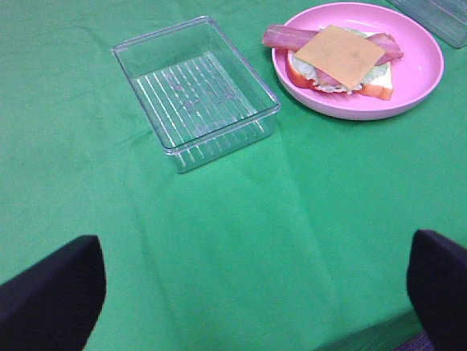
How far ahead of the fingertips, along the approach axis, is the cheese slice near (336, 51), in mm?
403
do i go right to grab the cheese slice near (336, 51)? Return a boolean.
True
